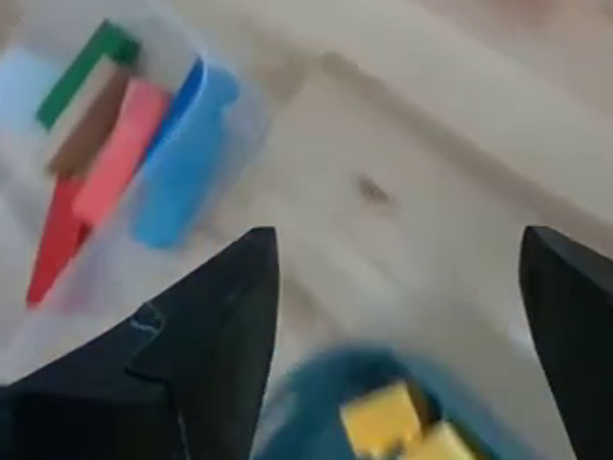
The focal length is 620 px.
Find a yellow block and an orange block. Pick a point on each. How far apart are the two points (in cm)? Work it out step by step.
Yellow block: pixel (381, 415), depth ≈ 26.0 cm
Orange block: pixel (146, 100), depth ≈ 32.9 cm
Difference across the image ≈ 18.6 cm
Depth difference = 32.9 − 26.0 = 6.9 cm
Straight-line distance = √(difference across the image² + depth difference²) = √(18.6² + 6.9²) = 19.8 cm
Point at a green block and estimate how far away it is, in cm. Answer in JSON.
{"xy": [114, 44], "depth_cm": 35.5}
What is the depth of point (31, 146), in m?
0.388
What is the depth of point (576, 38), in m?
0.295
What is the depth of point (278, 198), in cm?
33.0
